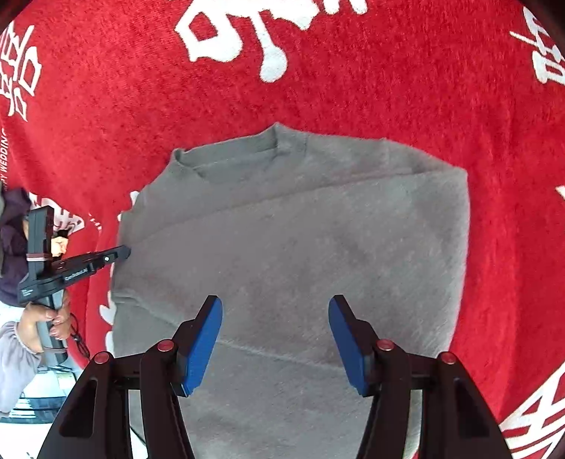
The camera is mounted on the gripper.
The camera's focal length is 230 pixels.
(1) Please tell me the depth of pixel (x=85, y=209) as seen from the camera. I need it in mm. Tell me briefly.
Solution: Depth: 437 mm.
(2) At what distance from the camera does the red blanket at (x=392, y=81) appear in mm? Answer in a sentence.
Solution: It's 166 mm away.
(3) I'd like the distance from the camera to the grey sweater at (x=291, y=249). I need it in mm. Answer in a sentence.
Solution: The grey sweater at (x=291, y=249) sits about 185 mm away.
